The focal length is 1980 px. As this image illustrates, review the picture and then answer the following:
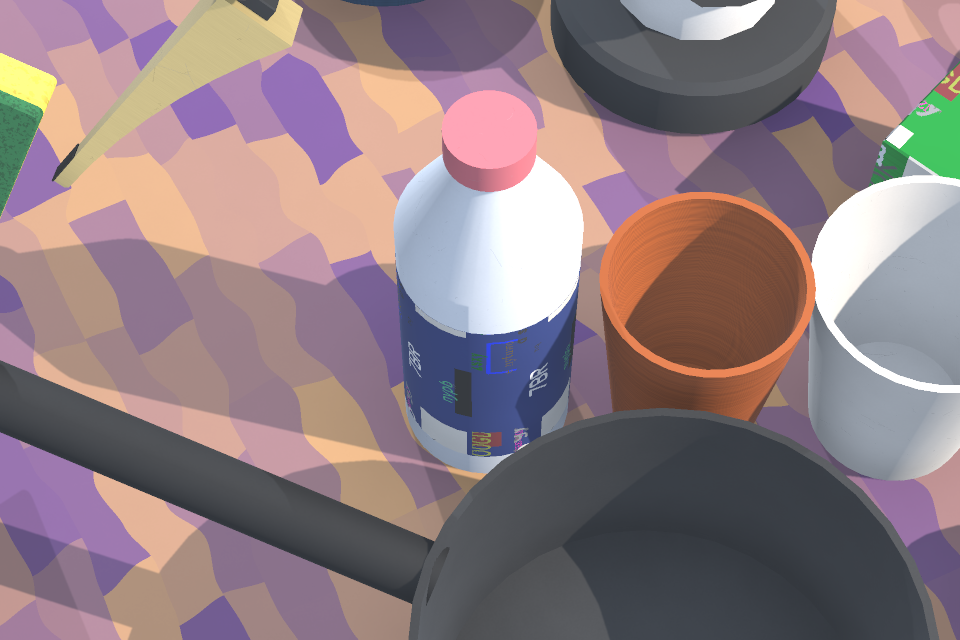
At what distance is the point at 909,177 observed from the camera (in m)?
0.71

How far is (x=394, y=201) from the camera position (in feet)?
2.71

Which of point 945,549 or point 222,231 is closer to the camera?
point 945,549

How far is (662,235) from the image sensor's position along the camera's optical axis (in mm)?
715

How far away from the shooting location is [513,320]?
66.4 centimetres

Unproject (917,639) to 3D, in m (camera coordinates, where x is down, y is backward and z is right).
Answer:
(0.104, -0.647, 0.143)

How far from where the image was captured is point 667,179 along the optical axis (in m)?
0.83

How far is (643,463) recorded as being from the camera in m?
0.70

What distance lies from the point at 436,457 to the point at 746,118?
0.20m

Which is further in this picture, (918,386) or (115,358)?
(115,358)

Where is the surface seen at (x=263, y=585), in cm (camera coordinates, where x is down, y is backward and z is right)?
(10.0, -74.3, -8.1)

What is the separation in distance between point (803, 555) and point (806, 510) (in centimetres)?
3.1

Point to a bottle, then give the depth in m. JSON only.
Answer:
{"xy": [487, 287], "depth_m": 0.650}

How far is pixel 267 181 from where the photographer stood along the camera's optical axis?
0.83 metres

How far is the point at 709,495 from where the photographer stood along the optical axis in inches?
28.24

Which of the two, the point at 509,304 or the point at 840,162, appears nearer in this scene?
the point at 509,304

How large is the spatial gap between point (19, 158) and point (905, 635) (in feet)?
1.15

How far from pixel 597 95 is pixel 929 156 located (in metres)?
0.15
